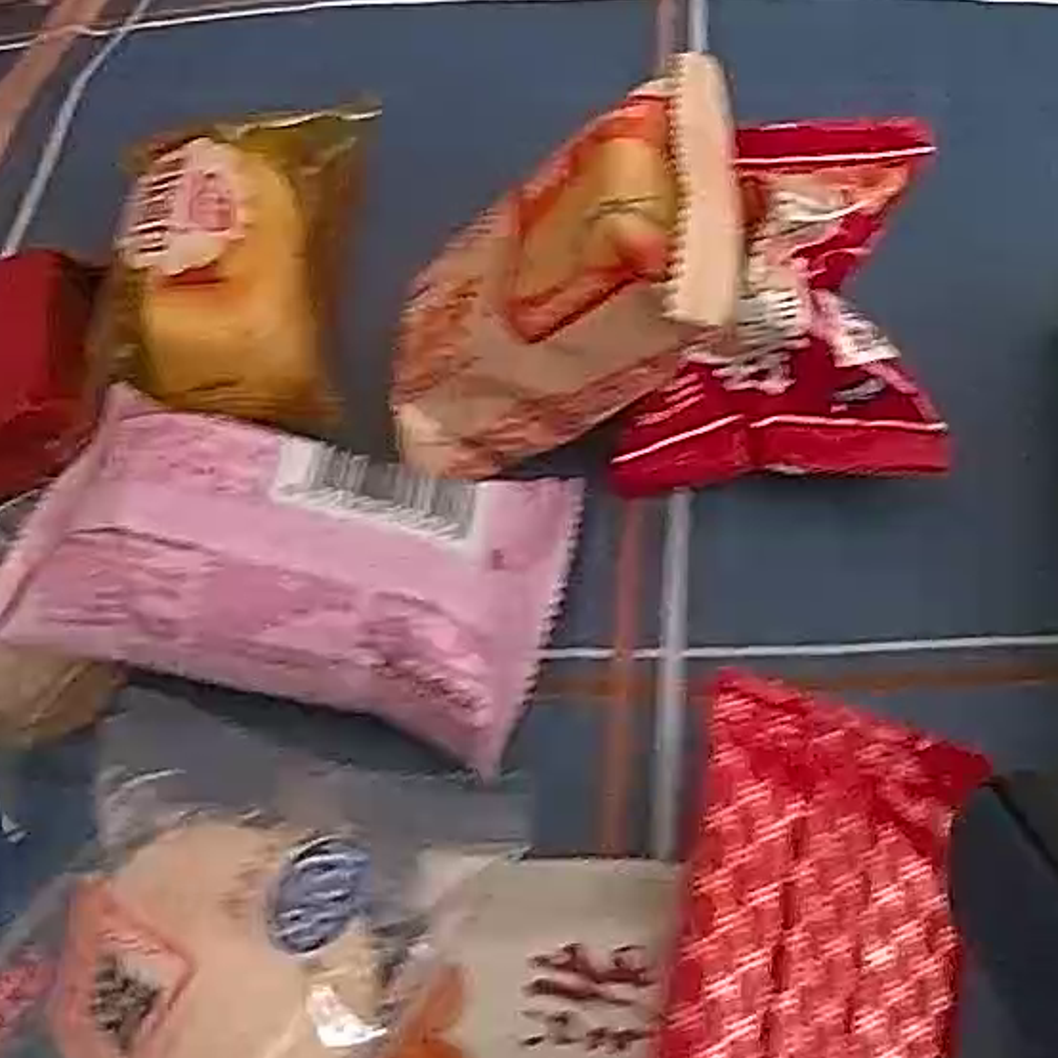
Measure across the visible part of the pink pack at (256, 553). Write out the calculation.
True size ≈ 10.1 cm
Endpoints: (43, 496), (546, 632)
Size in the image = √((546 - 43)² + (632 - 496)²) = 521 px
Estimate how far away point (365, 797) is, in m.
0.189
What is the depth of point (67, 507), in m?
0.216
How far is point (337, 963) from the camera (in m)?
0.159
